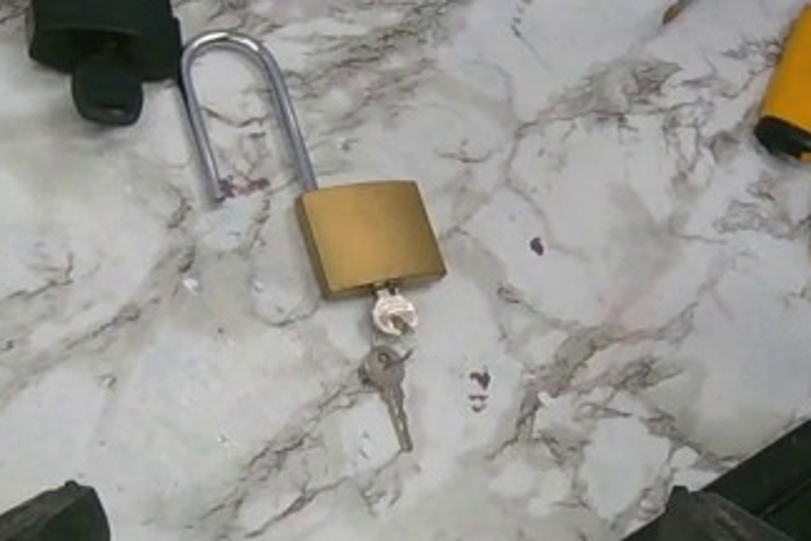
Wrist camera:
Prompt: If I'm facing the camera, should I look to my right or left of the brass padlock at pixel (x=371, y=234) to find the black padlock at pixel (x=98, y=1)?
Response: right

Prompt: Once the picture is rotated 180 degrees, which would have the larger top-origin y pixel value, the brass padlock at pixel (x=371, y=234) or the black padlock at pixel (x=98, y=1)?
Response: the black padlock

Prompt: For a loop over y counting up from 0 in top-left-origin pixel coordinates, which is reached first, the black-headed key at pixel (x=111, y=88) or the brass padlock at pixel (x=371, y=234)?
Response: the black-headed key

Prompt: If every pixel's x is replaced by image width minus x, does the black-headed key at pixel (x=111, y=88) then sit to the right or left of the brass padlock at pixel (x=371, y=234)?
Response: right

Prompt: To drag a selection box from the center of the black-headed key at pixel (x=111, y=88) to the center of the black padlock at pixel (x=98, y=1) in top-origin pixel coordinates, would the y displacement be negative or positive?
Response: negative

